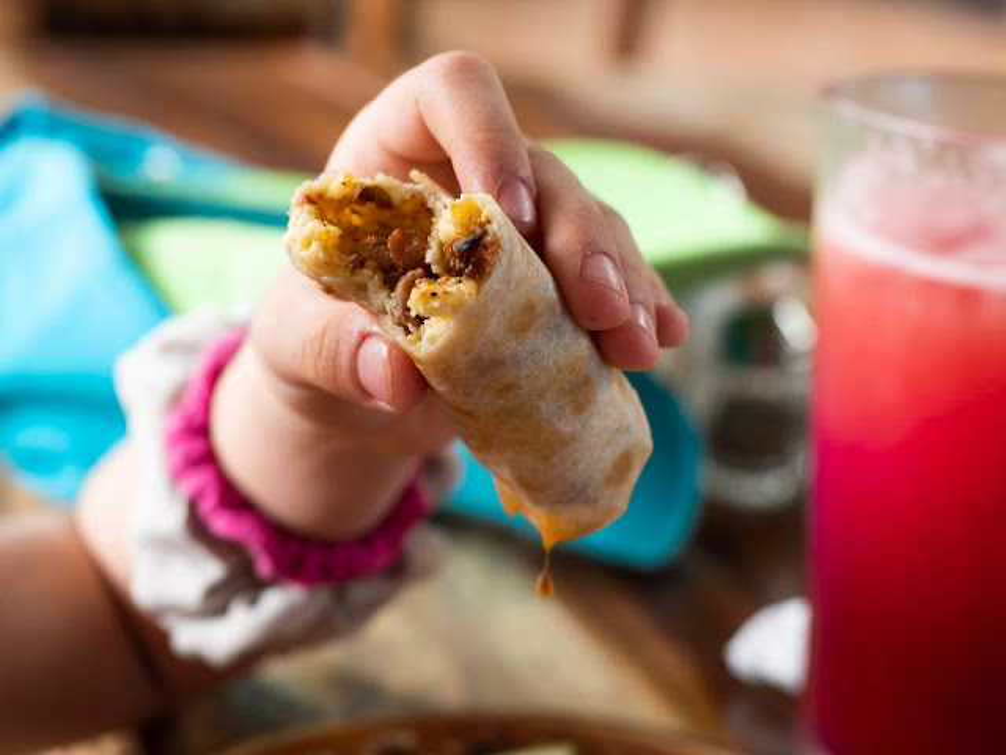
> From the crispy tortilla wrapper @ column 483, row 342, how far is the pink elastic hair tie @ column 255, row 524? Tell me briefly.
I'd say 5.9in.
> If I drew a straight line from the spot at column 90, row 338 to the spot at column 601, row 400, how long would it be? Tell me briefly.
~11.2in
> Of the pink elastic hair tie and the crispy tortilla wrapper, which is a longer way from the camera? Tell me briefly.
Farther: the pink elastic hair tie
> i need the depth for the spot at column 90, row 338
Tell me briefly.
Depth: 21.9in.
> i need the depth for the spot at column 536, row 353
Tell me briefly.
Depth: 11.9in.
